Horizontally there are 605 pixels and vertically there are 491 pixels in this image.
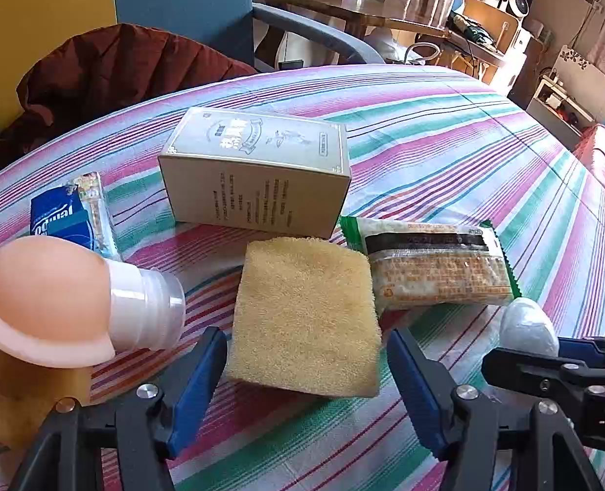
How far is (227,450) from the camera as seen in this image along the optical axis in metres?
0.100

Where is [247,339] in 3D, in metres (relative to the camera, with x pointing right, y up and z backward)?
(-0.019, -0.033, -0.102)

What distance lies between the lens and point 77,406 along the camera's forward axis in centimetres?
6.2

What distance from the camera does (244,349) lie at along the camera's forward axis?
0.325 ft

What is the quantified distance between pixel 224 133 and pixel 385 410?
0.519 feet

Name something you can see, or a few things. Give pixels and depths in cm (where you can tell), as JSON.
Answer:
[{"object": "beige box", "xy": [258, 173], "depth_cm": 14.0}, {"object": "yellow sponge", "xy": [307, 315], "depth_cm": 10.9}, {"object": "pink cap", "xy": [48, 296]}, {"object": "brown sponge", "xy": [13, 393]}, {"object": "dark red jacket", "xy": [116, 76], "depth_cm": 31.0}, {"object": "blue tissue pack", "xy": [62, 217], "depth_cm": 12.6}]

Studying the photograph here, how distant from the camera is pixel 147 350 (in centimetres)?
12.0

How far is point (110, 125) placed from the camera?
22.2cm

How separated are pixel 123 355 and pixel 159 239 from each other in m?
0.070

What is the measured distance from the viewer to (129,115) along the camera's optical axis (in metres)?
0.235

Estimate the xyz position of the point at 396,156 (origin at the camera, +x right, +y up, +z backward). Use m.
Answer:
(0.079, 0.075, -0.237)

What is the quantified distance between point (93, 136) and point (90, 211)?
0.439ft

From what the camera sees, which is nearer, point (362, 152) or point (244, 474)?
point (244, 474)

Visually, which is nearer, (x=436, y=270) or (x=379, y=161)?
(x=436, y=270)

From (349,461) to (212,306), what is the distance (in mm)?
96

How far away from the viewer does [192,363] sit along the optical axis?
8.8 centimetres

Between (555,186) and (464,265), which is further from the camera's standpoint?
(555,186)

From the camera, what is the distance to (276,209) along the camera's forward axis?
0.524 feet
